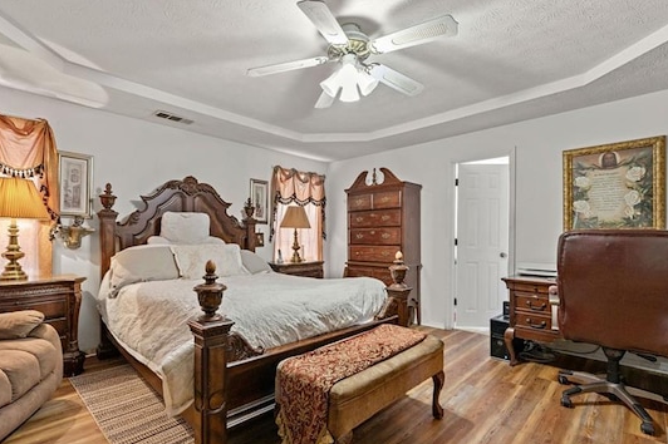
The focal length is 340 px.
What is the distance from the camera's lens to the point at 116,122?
343 cm

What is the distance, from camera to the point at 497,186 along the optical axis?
15.3 ft

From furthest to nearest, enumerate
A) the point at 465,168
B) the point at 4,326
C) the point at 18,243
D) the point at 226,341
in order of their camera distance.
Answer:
1. the point at 465,168
2. the point at 18,243
3. the point at 4,326
4. the point at 226,341

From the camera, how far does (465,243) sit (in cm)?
463

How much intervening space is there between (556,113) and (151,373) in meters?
4.41

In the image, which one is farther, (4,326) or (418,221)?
(418,221)

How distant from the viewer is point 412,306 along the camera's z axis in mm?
4542

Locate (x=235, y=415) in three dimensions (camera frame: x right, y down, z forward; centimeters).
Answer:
(-55, 108, 180)

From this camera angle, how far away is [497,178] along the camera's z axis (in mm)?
4660

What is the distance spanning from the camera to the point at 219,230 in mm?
4107

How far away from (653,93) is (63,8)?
15.3 feet

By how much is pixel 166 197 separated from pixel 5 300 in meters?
1.69

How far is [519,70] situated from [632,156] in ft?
4.63

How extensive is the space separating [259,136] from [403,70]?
2071mm

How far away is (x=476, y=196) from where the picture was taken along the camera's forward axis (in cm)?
464

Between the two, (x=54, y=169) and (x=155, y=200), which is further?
(x=155, y=200)

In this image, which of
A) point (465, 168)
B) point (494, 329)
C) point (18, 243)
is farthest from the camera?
point (465, 168)

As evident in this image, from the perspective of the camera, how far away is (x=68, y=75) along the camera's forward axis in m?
2.66

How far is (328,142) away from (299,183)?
915 millimetres

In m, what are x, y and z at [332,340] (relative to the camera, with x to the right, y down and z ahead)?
(-0.02, 0.82, 2.30)

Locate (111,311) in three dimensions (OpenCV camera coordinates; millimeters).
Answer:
(-1886, 760, 2708)

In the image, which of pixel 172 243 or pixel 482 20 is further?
pixel 172 243

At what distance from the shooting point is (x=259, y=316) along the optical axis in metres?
1.92
